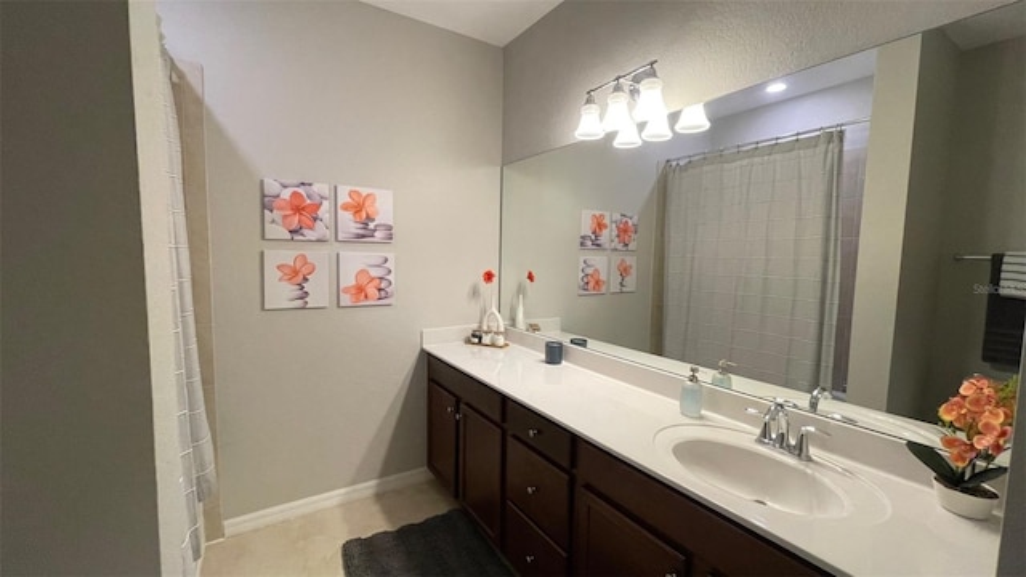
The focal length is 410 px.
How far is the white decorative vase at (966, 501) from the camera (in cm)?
92.1
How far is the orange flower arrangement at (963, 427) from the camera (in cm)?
92.0
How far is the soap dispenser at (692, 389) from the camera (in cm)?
150.0
